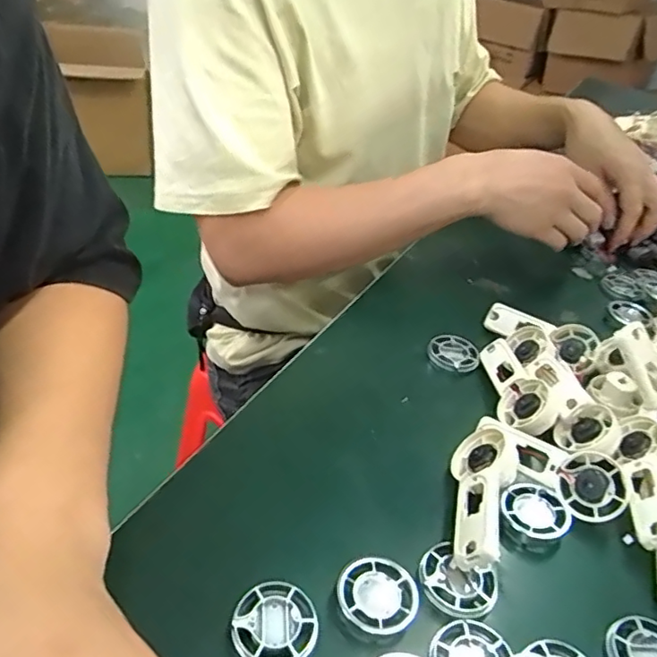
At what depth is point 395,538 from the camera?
0.321m

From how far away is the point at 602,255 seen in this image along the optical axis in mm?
629

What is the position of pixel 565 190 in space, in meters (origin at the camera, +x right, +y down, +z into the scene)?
(0.212, -0.124, 0.526)

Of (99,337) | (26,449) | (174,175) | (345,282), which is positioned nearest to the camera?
(26,449)

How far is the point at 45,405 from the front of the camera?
0.847 ft

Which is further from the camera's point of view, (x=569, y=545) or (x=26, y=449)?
(x=569, y=545)

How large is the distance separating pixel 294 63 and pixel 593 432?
365 millimetres

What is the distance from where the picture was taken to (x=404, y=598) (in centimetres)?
29.2

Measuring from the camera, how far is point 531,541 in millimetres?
333

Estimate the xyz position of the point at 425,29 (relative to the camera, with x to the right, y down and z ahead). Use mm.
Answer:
(92, -283, 555)

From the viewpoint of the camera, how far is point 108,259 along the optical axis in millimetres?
349

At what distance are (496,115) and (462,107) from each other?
72 mm

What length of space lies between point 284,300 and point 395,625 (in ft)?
1.342

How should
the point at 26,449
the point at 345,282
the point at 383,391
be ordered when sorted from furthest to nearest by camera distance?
the point at 345,282, the point at 383,391, the point at 26,449

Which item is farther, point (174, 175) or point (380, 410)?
point (174, 175)

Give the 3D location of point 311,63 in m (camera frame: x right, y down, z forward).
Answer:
(-0.014, -0.223, 0.492)

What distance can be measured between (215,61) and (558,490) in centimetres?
39.5

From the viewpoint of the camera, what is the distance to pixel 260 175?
1.585ft

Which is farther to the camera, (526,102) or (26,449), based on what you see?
(526,102)

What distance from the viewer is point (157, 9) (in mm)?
476

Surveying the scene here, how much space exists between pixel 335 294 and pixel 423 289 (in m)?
0.133

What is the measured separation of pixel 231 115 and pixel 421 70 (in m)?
0.220

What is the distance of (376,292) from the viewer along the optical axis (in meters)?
0.533
